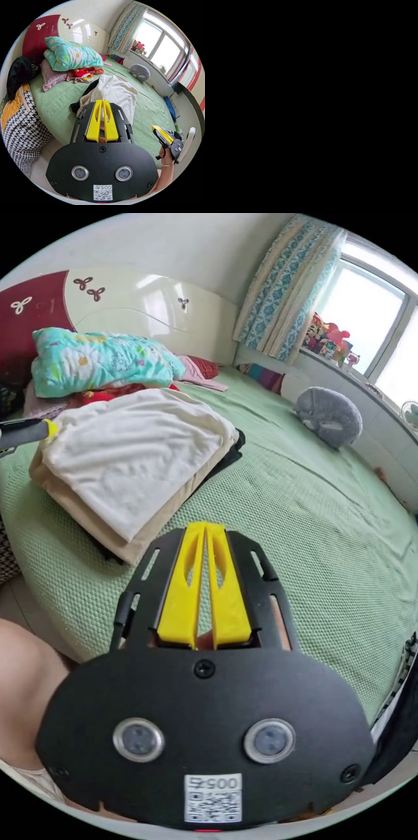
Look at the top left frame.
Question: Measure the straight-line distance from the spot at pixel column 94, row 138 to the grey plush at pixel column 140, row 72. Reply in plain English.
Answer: 133.4 centimetres

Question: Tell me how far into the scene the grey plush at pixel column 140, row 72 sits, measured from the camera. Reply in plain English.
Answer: The camera is 96.2 centimetres from the grey plush at pixel column 140, row 72.

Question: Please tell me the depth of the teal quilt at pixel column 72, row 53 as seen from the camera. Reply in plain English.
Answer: 23.6 centimetres or so.

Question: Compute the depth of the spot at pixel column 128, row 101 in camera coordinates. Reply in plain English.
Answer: About 31.9 centimetres.

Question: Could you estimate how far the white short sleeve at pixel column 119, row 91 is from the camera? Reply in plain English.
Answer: I'd say 30.3 centimetres.

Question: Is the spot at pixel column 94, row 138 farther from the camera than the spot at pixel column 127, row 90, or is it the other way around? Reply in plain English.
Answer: I think the spot at pixel column 127, row 90.

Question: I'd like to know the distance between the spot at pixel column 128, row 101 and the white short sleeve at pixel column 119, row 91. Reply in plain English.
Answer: The distance is about 7.2 centimetres.

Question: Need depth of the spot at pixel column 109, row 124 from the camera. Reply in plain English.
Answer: Around 7.6 centimetres.

